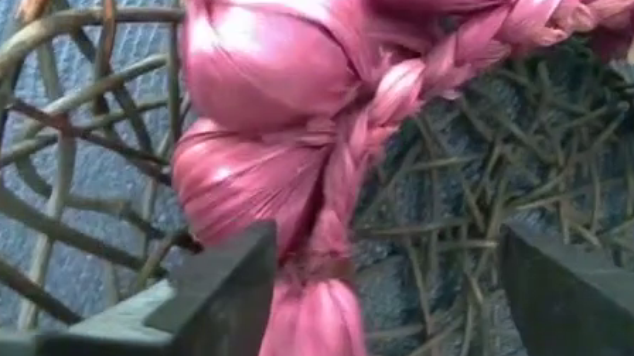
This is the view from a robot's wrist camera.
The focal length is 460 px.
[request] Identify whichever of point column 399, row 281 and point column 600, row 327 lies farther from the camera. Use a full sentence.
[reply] Seen from the camera, of point column 399, row 281 and point column 600, row 327 the further one is point column 399, row 281.
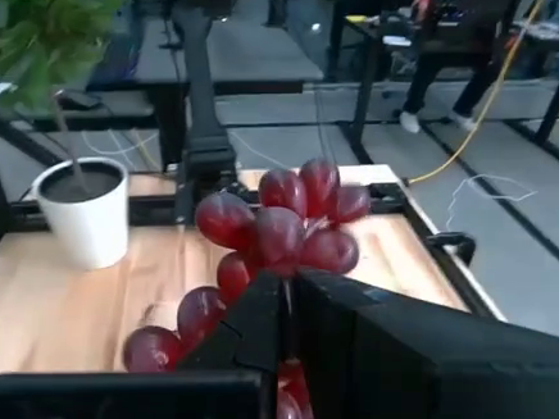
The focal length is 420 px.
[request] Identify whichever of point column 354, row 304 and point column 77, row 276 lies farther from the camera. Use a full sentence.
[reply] Seen from the camera, of point column 354, row 304 and point column 77, row 276 the further one is point column 77, row 276.
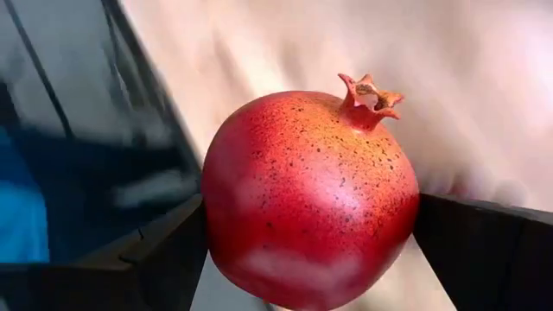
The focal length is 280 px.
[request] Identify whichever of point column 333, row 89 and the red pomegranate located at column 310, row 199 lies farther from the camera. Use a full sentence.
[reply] Seen from the camera, of point column 333, row 89 and the red pomegranate located at column 310, row 199 the further one is point column 333, row 89.
